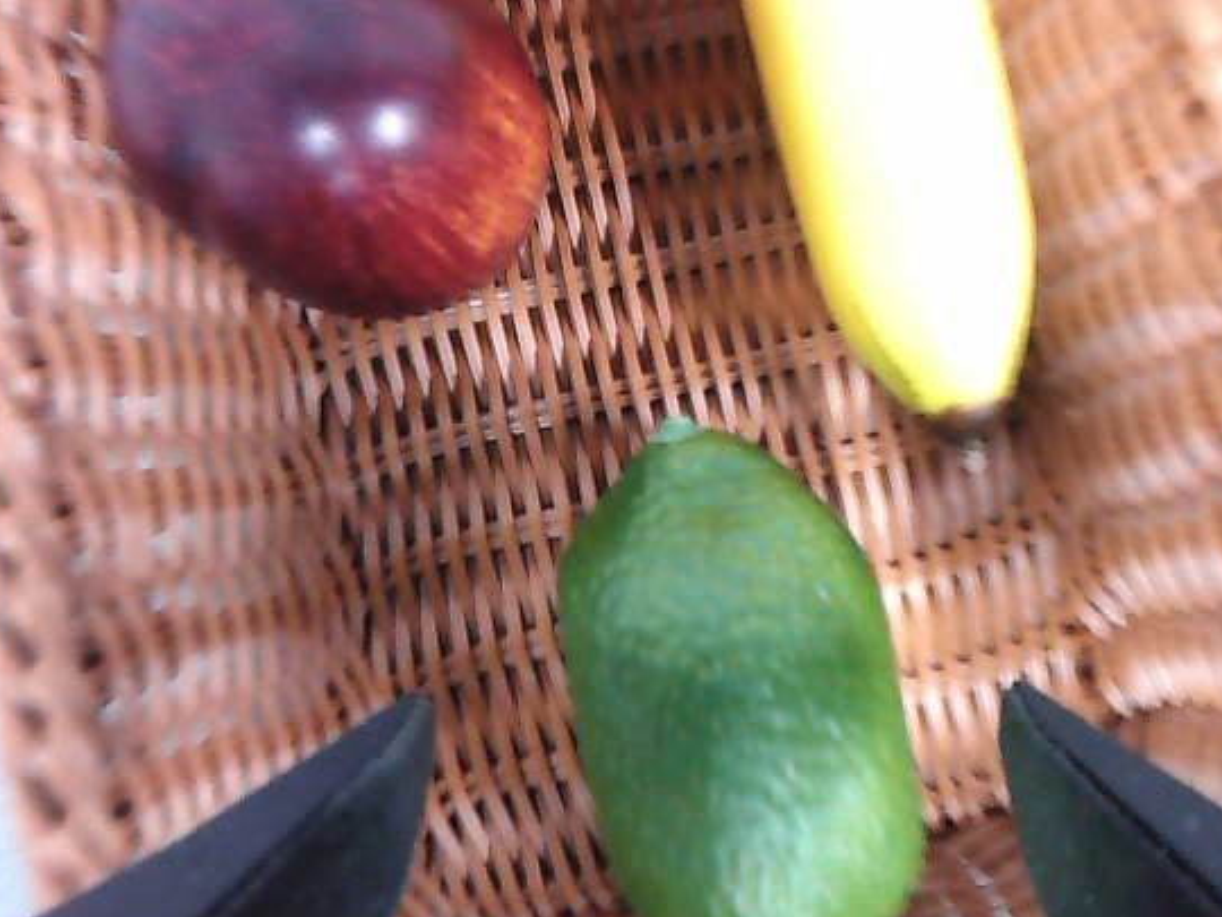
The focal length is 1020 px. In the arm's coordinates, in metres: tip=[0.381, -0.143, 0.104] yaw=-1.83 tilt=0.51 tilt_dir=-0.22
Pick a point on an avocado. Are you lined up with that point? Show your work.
Avocado: at (738, 705)
Spot straight below the gripper: (731, 706)
Gap right in the picture ≈ 0.001 m
Gap up in the picture ≈ 0.000 m
Picture right, in the arm's axes = (cos(yaw), sin(yaw)) = (cos(-1.83), sin(-1.83)) = (-0.256, -0.967)
Picture up, in the arm's axes = (-sin(yaw), cos(yaw)) = (0.967, -0.256)
Move = gap right × picture right + gap up × picture up = 0.001 × (-0.256, -0.967) + 0.000 × (0.967, -0.256) = (0.000, -0.001) m
New position = tip + move = (0.381, -0.143) + (0.000, -0.001) = (0.381, -0.144) m
Length of the move = √(0.000² + (-0.001)²) = 0.001 m
Lined up (within 0.02 m)? 0.001 < 0.02, so yes
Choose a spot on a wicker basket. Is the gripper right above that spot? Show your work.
Wicker basket: at (1155, 492)
Spot straight below the gripper: (731, 706)
Gap right in the picture ≈ 0.071 m
Gap up in the picture ≈ 0.032 m
Picture right, in the arm's axes = (cos(yaw), sin(yaw)) = (cos(-1.83), sin(-1.83)) = (-0.256, -0.967)
Picture up, in the arm's axes = (-sin(yaw), cos(yaw)) = (0.967, -0.256)
Move = gap right × picture right + gap up × picture up = 0.071 × (-0.256, -0.967) + 0.032 × (0.967, -0.256) = (0.013, -0.077) m
New position = tip + move = (0.381, -0.143) + (0.013, -0.077) = (0.394, -0.220) m
Length of the move = √(0.013² + (-0.077)²) = 0.078 m
Lined up (within 0.02 m)? 0.078 ≥ 0.02, so no
